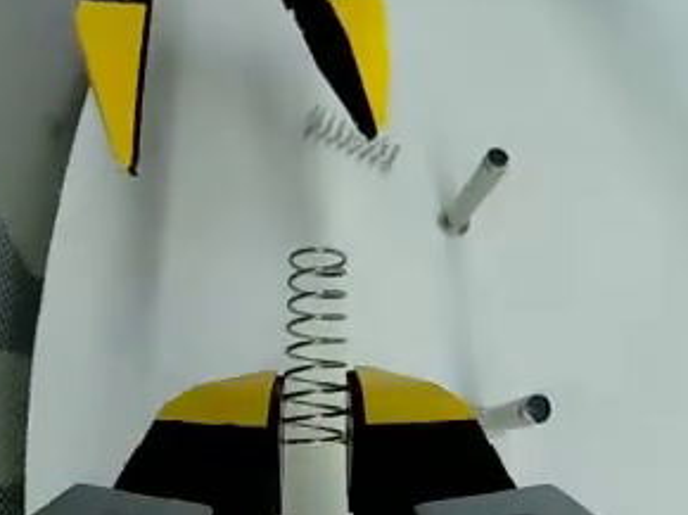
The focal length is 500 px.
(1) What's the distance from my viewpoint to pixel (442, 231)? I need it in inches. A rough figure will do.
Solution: around 10 inches
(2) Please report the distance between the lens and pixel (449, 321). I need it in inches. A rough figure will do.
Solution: around 9 inches
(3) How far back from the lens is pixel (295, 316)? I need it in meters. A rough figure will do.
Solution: around 0.22 meters
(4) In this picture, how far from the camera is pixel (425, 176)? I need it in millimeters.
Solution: around 261 millimeters
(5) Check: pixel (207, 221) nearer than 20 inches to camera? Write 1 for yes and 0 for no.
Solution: 1
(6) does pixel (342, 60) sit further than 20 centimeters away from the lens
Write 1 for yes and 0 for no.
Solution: 0
